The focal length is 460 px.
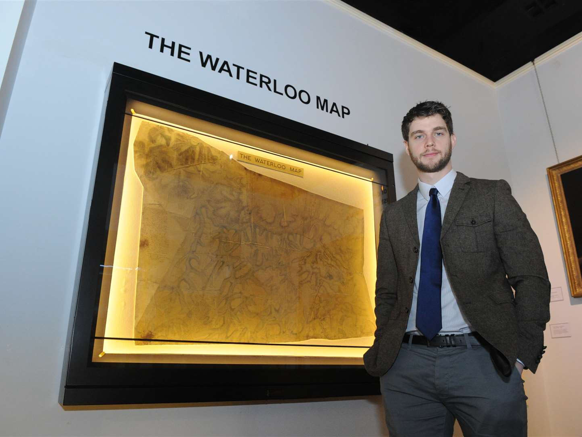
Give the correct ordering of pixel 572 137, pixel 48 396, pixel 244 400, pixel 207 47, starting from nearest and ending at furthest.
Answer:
pixel 48 396, pixel 244 400, pixel 207 47, pixel 572 137

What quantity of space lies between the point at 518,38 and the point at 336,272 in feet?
9.32

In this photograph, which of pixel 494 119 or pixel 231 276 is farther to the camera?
pixel 494 119

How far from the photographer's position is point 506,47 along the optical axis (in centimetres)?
413

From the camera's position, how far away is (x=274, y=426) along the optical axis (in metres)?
2.30

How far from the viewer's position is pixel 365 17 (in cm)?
371

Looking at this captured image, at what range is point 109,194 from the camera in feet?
6.76

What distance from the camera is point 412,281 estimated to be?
6.41 ft

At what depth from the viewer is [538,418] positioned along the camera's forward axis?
3.45 metres

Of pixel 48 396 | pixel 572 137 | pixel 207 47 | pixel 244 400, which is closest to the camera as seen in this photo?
pixel 48 396

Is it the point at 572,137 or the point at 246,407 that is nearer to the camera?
the point at 246,407

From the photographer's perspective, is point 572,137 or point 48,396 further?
point 572,137

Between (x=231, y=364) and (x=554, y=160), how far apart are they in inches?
128

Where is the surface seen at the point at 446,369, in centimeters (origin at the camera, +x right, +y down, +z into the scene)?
(58, 57, 174)

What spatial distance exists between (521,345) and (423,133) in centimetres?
102

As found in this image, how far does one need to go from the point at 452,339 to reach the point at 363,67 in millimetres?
2391

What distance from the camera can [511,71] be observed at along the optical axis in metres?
4.46

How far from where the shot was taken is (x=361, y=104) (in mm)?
3383

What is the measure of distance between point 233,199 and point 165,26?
1079 mm

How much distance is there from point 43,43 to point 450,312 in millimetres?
2224

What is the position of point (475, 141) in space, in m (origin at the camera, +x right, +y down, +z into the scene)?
(1.63, -0.68, 4.09)

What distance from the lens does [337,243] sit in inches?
111

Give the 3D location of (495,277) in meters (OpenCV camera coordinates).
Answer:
(0.81, 0.23, 1.83)
